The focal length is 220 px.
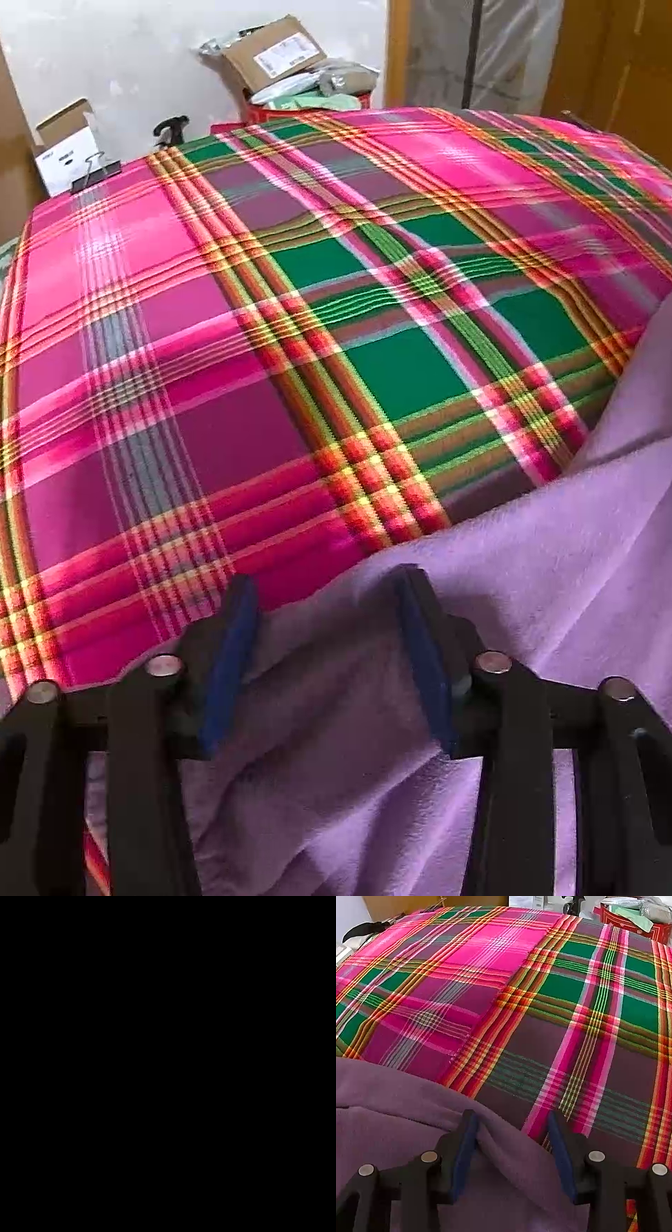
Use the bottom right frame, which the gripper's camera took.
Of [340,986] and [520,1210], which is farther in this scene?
[340,986]

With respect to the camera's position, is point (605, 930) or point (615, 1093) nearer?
point (615, 1093)

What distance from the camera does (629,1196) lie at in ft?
0.20

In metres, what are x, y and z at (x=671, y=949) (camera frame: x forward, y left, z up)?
(0.211, -0.240, 0.166)

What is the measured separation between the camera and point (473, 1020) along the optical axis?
0.18 meters

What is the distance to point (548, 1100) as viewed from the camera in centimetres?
13.4

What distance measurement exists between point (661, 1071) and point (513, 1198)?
13.3 cm

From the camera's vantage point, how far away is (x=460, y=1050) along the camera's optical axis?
0.537ft

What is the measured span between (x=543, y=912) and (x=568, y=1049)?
0.28 metres

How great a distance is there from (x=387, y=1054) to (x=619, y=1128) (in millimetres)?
190

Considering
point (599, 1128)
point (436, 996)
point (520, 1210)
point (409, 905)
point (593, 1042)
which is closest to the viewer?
point (520, 1210)

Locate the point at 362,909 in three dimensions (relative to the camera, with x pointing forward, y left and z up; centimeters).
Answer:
(93.4, 95.7, 101.4)

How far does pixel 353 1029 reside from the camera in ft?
0.66

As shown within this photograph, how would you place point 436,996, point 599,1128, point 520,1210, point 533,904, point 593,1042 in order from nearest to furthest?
point 520,1210
point 599,1128
point 593,1042
point 436,996
point 533,904

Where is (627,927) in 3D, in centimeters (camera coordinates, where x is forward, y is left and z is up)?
(57.9, -44.1, 49.4)

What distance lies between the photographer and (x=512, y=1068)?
0.490 feet

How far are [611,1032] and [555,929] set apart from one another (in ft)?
0.61

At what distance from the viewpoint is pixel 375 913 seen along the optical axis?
95.7 cm

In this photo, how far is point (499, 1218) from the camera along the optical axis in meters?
0.10

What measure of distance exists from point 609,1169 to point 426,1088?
0.11 m

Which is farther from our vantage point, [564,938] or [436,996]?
[564,938]

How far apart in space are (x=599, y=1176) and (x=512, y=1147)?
54 millimetres

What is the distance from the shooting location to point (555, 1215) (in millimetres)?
92
